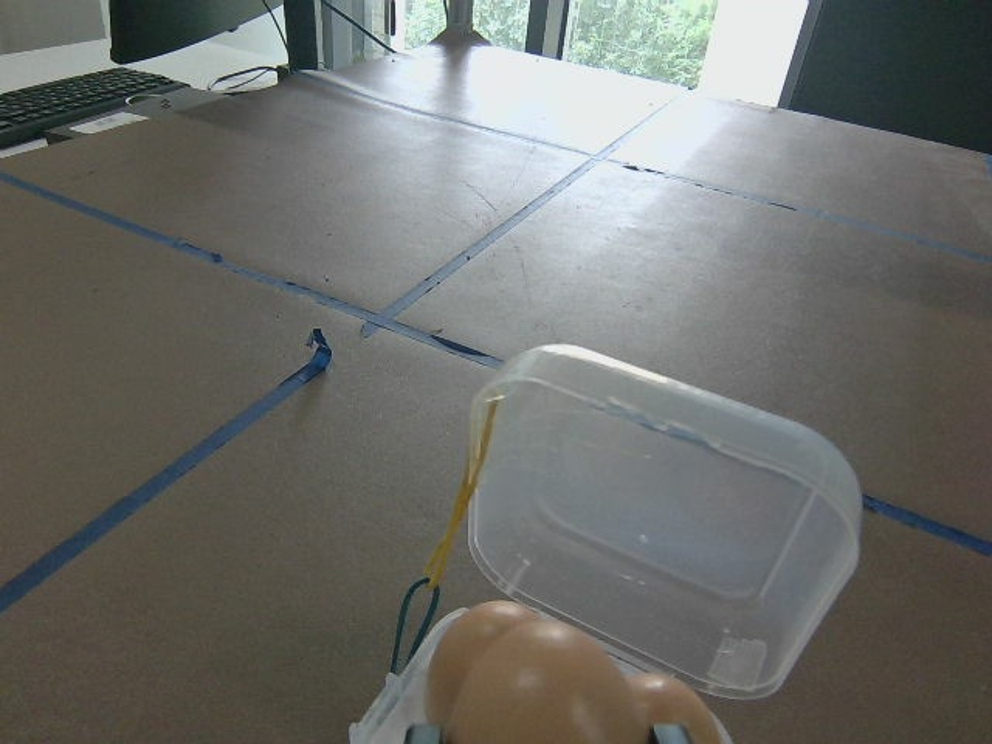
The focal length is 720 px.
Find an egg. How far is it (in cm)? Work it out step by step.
Pixel: (467, 639)
Endpoints: (424, 699), (512, 602)
Span in the image = √((512 − 424)² + (699 − 602)²) = 131 px
True span ≈ 3.3 cm
Depth = focal length × true span ÷ span in the image = 720 × 3.3 ÷ 131 = 18.1 cm
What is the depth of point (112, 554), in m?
0.294
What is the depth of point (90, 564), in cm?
28.9
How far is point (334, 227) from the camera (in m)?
0.566
